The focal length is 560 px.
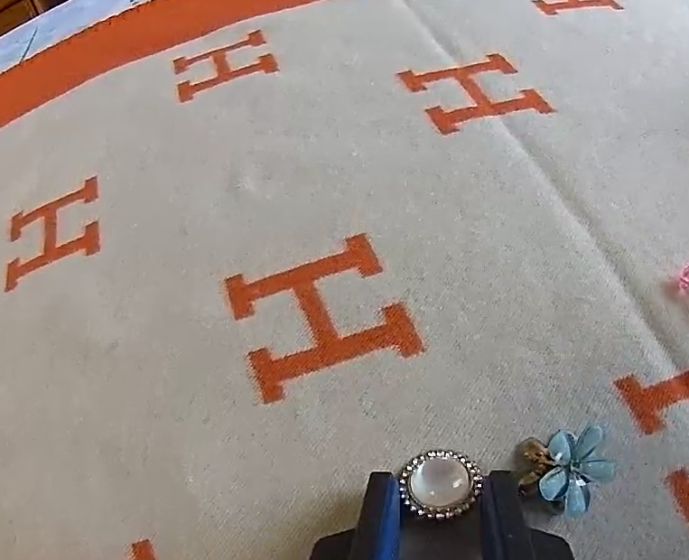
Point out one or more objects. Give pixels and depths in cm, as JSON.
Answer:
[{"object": "round brooch", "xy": [441, 481], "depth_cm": 12.2}, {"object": "blue flower clip", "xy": [574, 468], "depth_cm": 11.1}, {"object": "cream blanket", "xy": [218, 163], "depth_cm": 20.1}]

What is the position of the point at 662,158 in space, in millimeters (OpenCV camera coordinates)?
(111, -47, 173)

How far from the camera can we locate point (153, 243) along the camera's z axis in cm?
18.4

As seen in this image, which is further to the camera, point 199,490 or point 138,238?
point 138,238

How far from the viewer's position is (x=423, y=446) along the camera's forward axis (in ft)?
0.428

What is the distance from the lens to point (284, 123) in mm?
208

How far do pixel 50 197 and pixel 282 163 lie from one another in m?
0.105

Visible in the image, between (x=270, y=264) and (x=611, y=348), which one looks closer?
(x=611, y=348)

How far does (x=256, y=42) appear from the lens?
0.250 meters

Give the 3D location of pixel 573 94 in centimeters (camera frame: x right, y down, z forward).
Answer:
(8.7, -7.6, 19.7)

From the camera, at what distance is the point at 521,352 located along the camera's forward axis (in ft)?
0.460

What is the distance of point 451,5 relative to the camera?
0.246 meters

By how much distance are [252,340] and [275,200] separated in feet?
0.172

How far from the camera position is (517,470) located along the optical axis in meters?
0.123

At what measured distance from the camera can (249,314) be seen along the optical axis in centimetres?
16.1

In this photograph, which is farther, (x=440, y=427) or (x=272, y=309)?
(x=272, y=309)

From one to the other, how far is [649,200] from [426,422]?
0.347ft

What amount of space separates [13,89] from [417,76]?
0.247 metres
